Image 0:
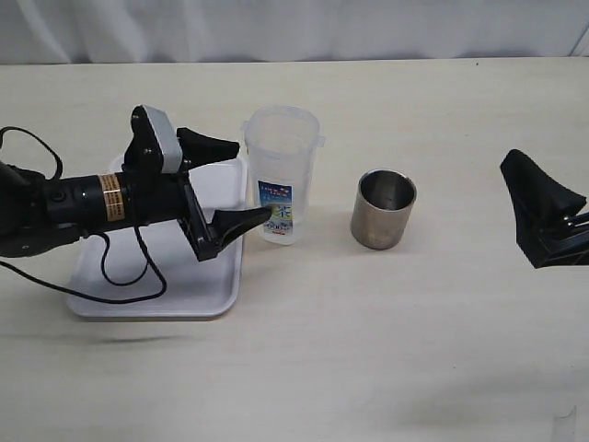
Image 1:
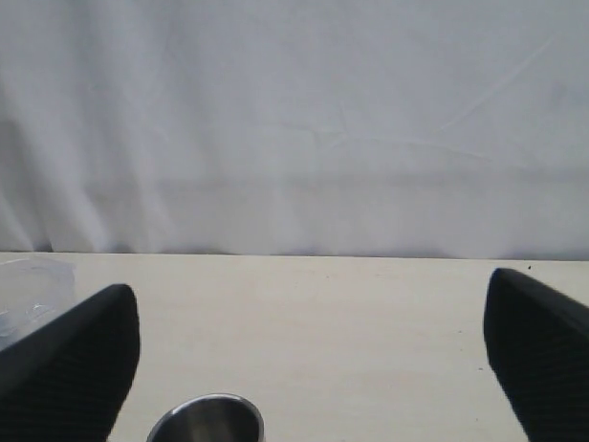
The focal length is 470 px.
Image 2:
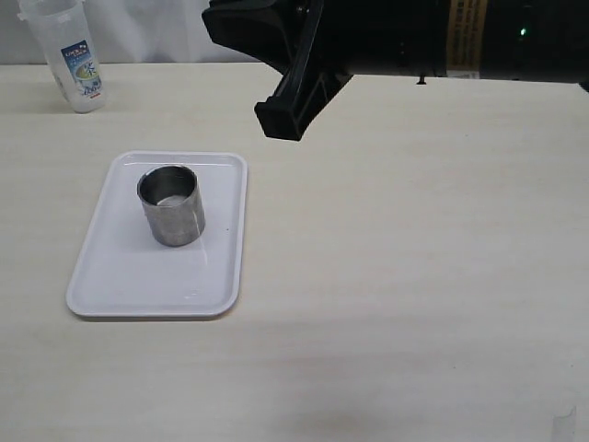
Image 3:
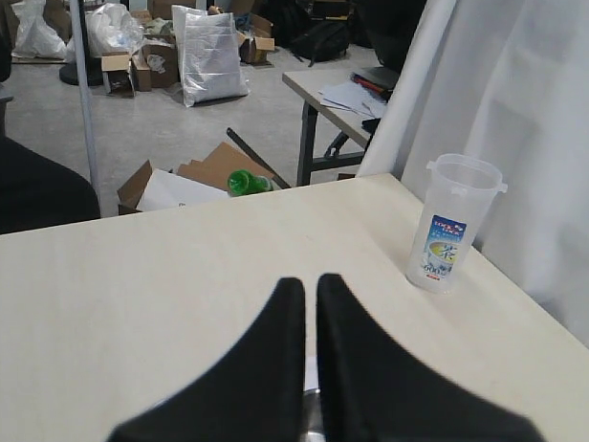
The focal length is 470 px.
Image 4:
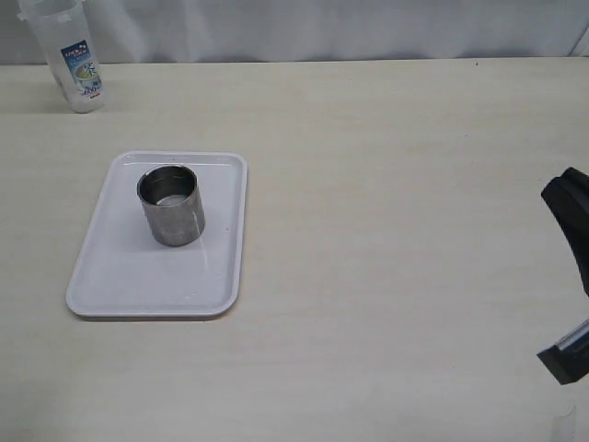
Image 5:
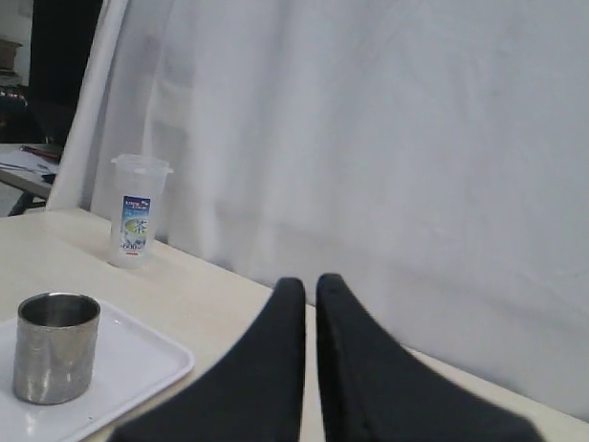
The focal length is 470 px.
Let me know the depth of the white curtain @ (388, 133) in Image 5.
700 mm
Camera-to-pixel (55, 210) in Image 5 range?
979 mm
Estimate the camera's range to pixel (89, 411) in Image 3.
463 mm
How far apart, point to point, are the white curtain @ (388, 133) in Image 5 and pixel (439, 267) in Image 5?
212 mm
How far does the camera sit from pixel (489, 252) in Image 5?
666 mm
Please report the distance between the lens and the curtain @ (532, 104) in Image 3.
610 mm
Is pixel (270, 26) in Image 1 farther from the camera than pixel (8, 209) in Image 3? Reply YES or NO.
NO
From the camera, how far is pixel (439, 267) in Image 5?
701 mm
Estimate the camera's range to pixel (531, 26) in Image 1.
531 mm
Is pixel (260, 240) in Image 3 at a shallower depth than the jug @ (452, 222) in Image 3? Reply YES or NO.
NO
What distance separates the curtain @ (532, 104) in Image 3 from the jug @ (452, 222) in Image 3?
189 mm
